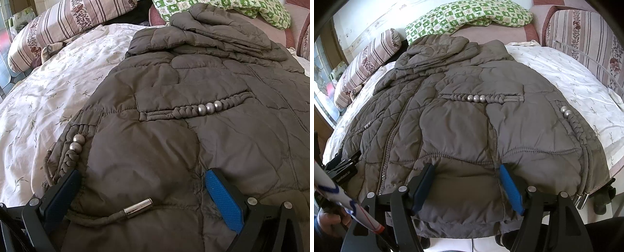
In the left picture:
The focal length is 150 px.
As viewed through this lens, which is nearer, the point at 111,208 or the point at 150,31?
the point at 111,208

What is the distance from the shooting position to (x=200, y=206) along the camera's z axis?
8.7cm

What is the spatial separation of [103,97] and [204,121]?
111mm

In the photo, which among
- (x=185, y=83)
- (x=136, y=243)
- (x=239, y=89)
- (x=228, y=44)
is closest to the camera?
(x=136, y=243)

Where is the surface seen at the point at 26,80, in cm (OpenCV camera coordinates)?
(-46.6, -17.1, 37.5)

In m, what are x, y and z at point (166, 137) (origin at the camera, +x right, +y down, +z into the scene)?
(0.009, 0.010, 0.119)

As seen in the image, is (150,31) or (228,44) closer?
(228,44)

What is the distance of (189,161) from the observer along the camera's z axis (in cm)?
10.7

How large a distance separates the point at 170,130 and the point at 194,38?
0.236m

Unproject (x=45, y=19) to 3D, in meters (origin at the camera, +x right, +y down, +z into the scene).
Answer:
(-0.550, -0.560, 0.457)

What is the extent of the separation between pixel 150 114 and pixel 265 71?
0.826ft

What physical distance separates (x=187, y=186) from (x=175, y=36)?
273 mm

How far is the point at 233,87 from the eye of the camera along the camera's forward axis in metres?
0.156

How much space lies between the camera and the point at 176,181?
0.315 feet

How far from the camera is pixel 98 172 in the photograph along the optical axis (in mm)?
99

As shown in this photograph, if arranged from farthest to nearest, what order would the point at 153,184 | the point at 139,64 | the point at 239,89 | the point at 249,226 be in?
the point at 139,64 > the point at 239,89 > the point at 153,184 > the point at 249,226

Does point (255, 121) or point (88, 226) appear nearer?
point (88, 226)

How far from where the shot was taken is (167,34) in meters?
0.273

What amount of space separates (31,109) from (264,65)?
0.497 meters

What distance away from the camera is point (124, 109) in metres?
0.146

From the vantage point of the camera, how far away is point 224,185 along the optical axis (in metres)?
0.079

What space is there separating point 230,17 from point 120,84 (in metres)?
0.406

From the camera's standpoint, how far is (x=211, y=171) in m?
0.094
